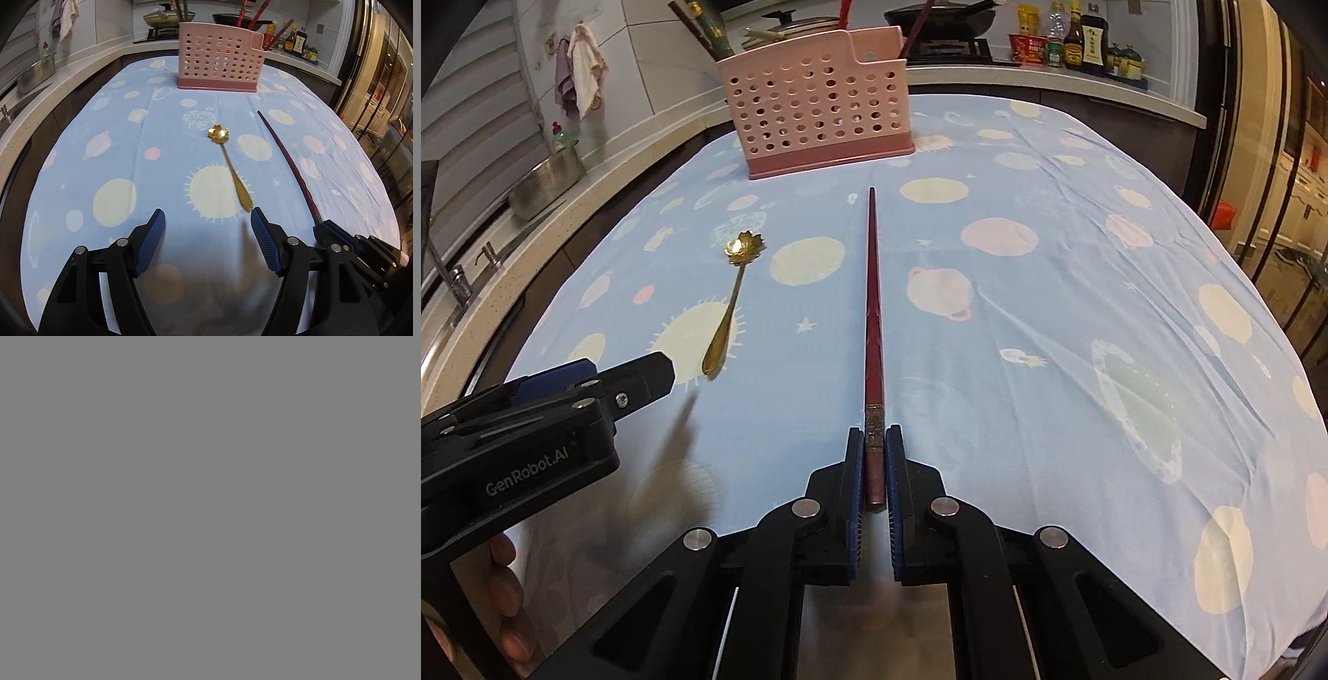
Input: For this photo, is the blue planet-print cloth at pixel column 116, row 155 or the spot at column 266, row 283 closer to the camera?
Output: spot at column 266, row 283
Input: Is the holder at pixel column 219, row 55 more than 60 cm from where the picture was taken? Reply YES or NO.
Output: NO
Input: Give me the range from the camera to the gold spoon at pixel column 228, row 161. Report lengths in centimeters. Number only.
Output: 18.6
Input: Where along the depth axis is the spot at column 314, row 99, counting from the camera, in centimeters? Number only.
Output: 39.8
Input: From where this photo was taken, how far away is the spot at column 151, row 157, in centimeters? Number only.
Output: 17.8
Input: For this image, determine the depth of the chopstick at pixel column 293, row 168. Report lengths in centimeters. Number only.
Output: 18.9
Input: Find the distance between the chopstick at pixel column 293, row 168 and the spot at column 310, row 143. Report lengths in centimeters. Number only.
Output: 8.7
